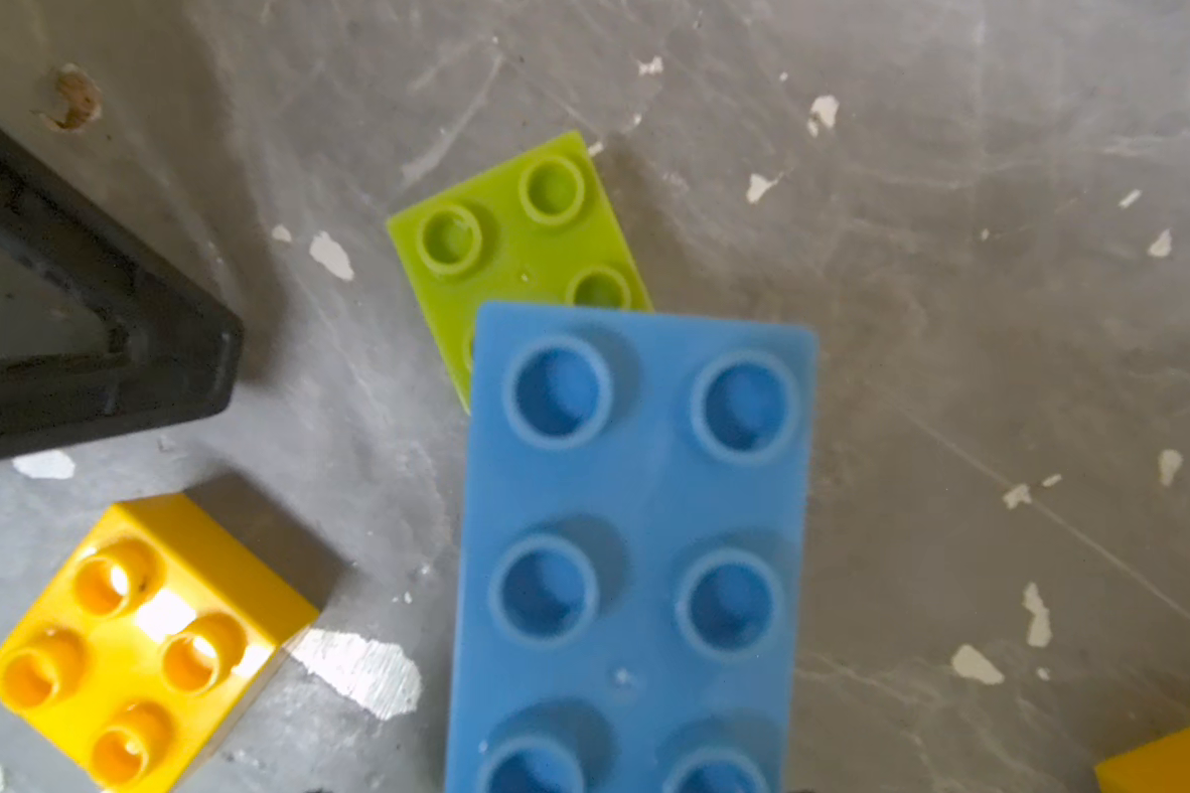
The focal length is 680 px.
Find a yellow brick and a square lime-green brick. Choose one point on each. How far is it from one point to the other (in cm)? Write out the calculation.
Yellow brick: pixel (146, 644), depth: about 10.0 cm
Square lime-green brick: pixel (515, 236), depth: about 9.9 cm
Offset in the image plane: about 7.8 cm
Depth offset = 10.0 - 9.9 = 0.1 cm
Straight-line distance = sqrt(offset in the image plane^2 + depth offset^2) = sqrt(7.8^2 + 0.1^2) = 7.8 cm
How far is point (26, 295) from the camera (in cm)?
11.7
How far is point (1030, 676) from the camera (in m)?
0.125
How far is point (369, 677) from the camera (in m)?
0.120
